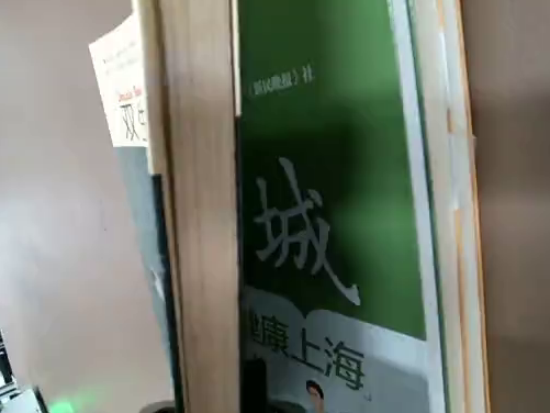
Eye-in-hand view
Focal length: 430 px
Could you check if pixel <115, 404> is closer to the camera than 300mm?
No.

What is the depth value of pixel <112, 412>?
Around 22.4in.

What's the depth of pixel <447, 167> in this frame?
Depth: 4.9in.

